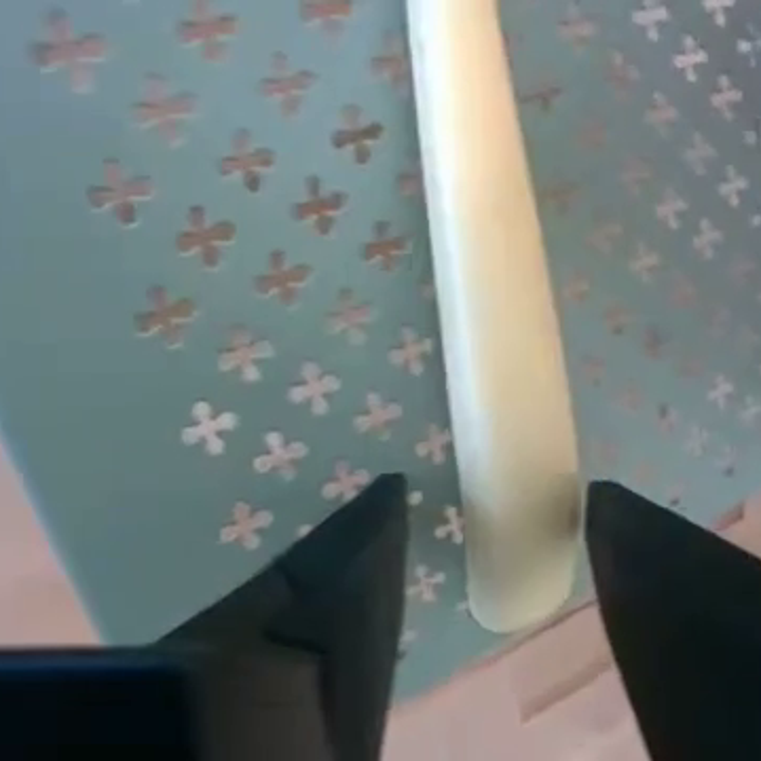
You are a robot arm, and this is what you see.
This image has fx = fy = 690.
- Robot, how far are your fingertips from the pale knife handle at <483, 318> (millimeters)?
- My estimate: 32 millimeters.
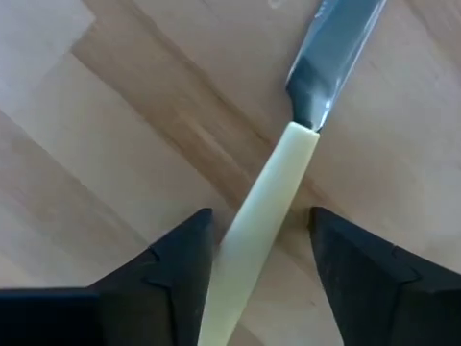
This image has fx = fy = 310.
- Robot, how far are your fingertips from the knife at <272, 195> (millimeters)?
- My estimate: 15 millimeters.
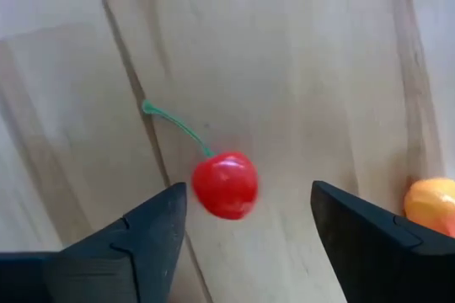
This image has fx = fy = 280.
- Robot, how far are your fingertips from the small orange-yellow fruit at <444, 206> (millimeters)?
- My estimate: 91 millimeters.
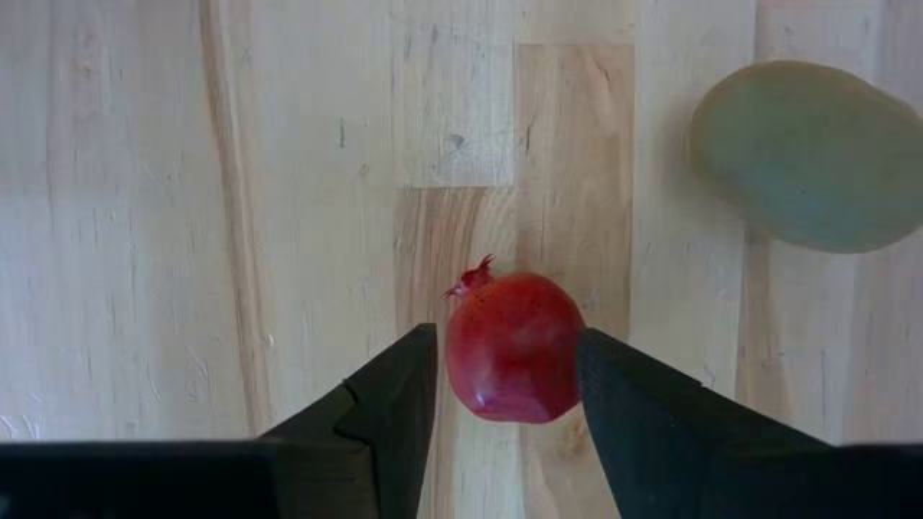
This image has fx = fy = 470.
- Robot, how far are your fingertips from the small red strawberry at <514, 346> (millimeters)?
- My estimate: 21 millimeters.
